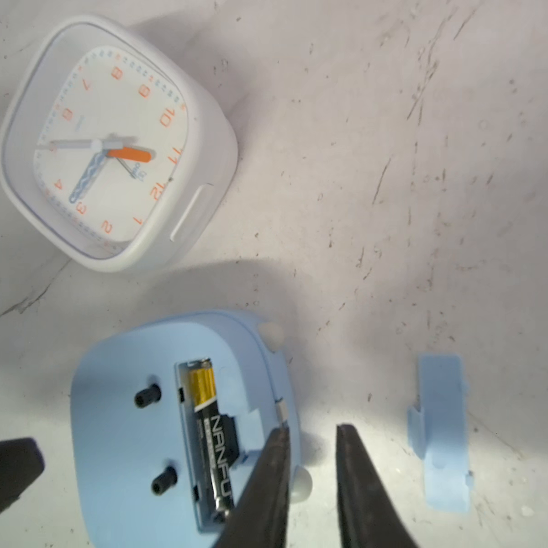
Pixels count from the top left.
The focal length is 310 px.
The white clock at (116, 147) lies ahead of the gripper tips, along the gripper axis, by 79 mm.
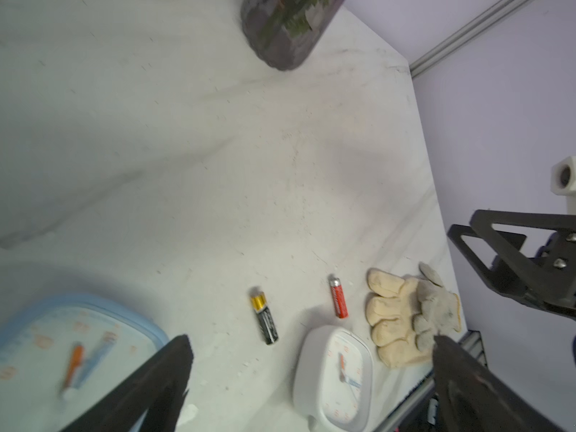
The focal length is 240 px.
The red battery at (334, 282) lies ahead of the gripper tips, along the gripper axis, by 189 mm.
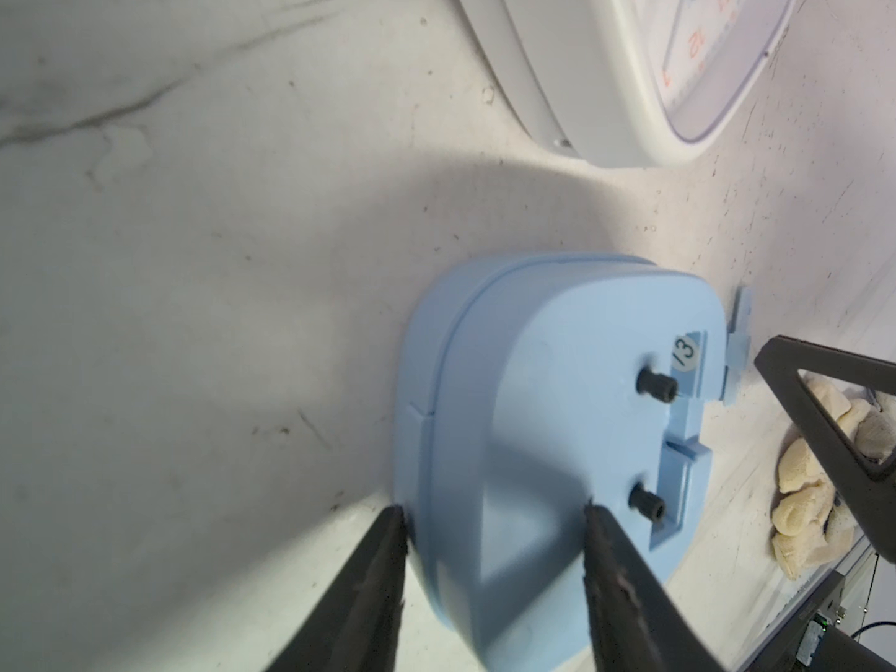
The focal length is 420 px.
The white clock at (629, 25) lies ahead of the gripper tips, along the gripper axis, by 25 mm.
